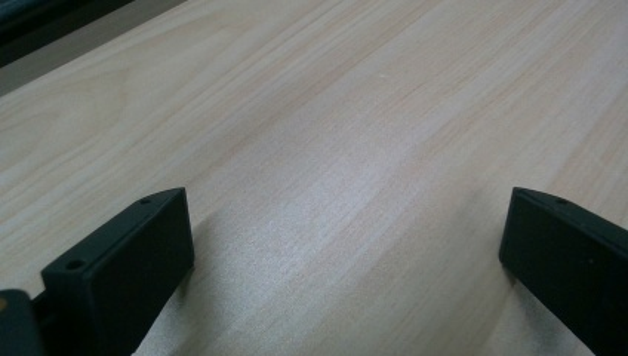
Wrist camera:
What's the depth to the spot at pixel (563, 331)?
A: 0.021m B: 0.042m C: 0.084m
C
which is deeper the spot at pixel (21, 54) or the spot at pixel (548, 183)
A: the spot at pixel (21, 54) B: the spot at pixel (548, 183)
A
How distant is the spot at pixel (563, 331) from the spot at pixel (406, 338)?
A: 0.041m B: 0.073m C: 0.023m
A
So how far away from us is the spot at pixel (265, 88) in this picture?
A: 0.093m B: 0.142m
B
